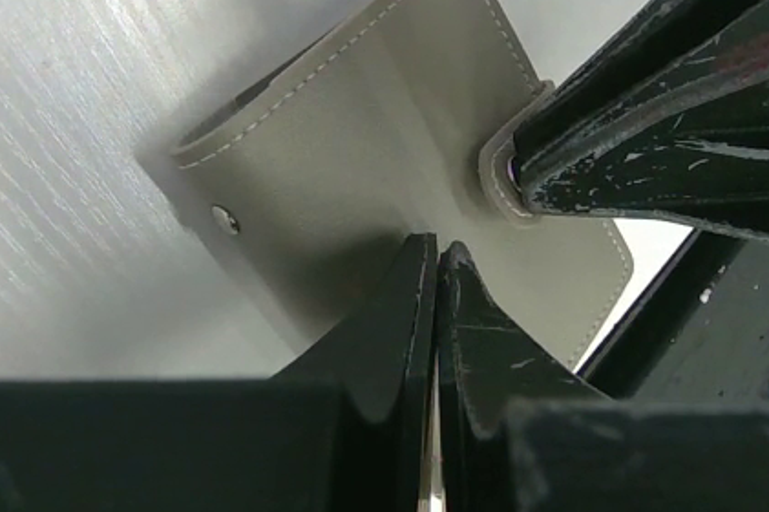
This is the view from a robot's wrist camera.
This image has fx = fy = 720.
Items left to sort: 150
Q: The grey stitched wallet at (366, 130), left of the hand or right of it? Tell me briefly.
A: That's left.
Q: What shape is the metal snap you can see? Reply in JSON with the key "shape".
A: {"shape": "round"}
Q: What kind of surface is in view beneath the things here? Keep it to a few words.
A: A shiny, silvery-grey surface
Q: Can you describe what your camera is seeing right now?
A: A grey stitched wallet-like item with a snap button lies on a shiny pale surface, with dark, scratched gripper parts in front of it and another dark gripper at its strap.
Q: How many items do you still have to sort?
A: I still have 150 items to sort.
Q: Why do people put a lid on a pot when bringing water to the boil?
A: A lid keeps the heat in, so the water boils sooner.
